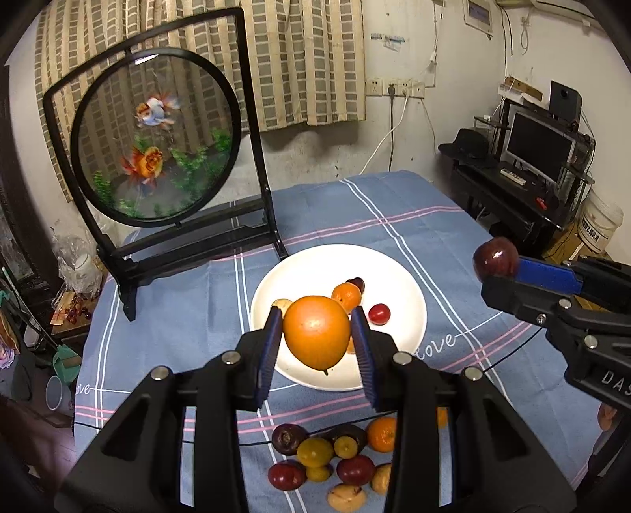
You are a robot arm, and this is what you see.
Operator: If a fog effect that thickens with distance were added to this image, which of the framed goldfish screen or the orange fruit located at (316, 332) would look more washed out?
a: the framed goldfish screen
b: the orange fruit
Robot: a
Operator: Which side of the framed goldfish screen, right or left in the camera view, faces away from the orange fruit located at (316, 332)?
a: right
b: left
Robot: b
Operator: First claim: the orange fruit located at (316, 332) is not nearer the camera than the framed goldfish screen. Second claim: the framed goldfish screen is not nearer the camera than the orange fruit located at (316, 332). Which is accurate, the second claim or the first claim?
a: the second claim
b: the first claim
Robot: a
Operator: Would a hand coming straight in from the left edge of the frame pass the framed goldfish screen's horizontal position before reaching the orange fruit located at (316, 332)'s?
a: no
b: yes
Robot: b
